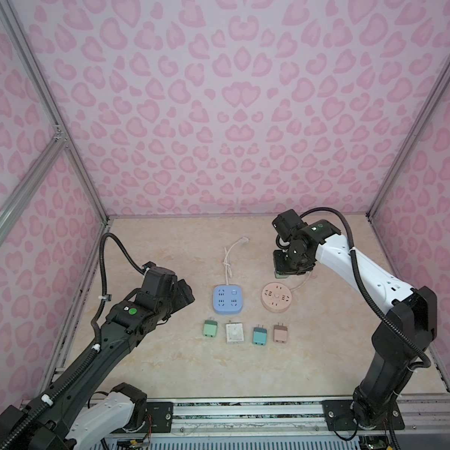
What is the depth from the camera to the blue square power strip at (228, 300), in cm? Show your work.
Physical span ≈ 10.0 cm
Edge pixels: (213, 300), (243, 300)
Span in the image = 243 − 213 = 30 px
Focal length ≈ 280 px
Distance = focal length × physical span ÷ span in the image = 280 × 10.0 ÷ 30 = 93.3 cm
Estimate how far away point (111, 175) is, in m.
1.106
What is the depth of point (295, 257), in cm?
71.1
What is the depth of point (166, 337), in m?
0.893
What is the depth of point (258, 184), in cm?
114.9
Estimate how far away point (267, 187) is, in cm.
115.8
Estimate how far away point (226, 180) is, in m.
1.131
